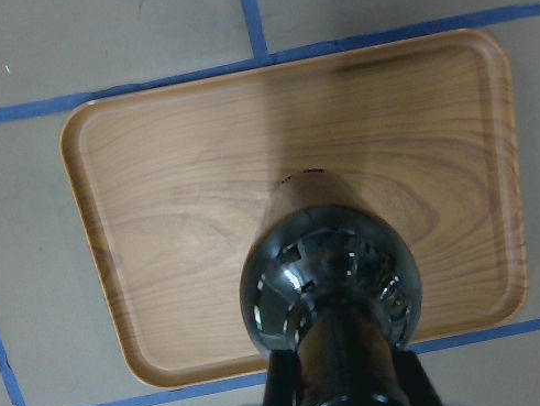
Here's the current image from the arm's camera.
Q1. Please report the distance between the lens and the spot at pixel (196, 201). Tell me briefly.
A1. Around 37.1 cm.

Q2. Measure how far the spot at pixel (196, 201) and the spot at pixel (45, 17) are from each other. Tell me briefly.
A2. It comes to 15.5 cm.

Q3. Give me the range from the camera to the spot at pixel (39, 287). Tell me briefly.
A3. Maybe 39.1 cm.

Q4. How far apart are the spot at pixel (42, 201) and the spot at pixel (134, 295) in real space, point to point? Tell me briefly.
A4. Straight line: 9.4 cm.

